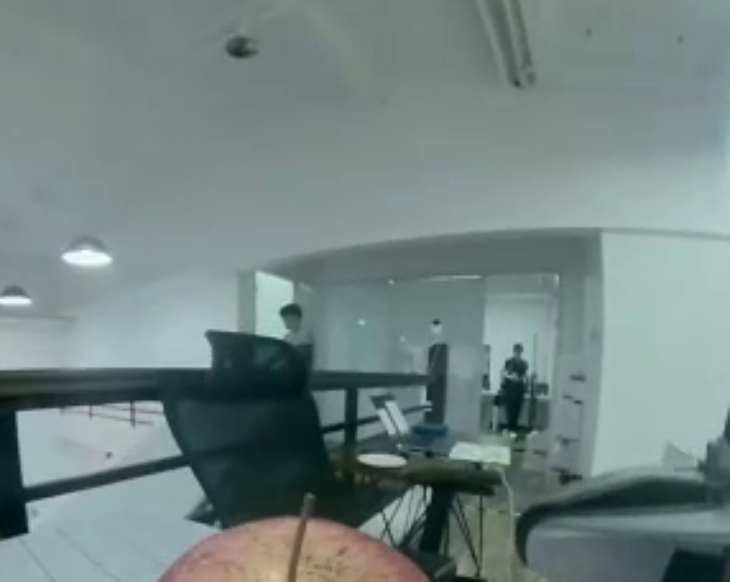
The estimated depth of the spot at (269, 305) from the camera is 4.38 metres.
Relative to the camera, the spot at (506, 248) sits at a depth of 4.05 metres.
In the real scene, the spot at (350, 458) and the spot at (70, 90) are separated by 3.49 metres, point to point.
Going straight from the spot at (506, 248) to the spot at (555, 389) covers 1.45 metres.
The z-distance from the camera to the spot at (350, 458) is 1.13 metres.
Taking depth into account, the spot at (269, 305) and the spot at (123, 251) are 2.09 metres apart.
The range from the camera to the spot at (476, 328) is 4.38 metres.
